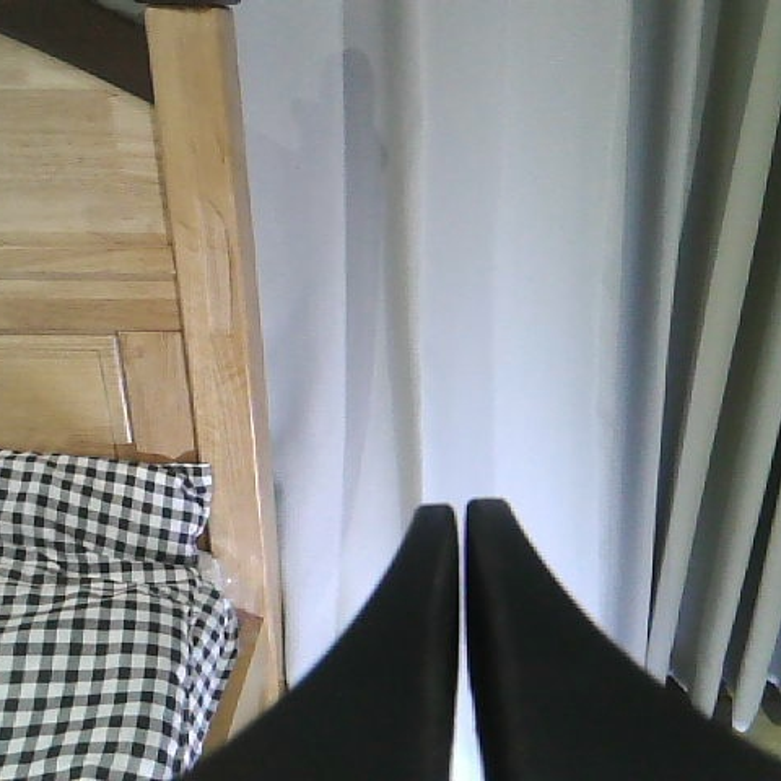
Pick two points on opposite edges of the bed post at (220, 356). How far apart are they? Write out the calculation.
True span ≈ 7.1 cm
Opposite edges: (188, 359), (261, 353)
Span in the image = √((261 - 188)² + (359 - 353)²) = 73 px
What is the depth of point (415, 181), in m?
0.80
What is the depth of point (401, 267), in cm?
84.5
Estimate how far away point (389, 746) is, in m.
0.06
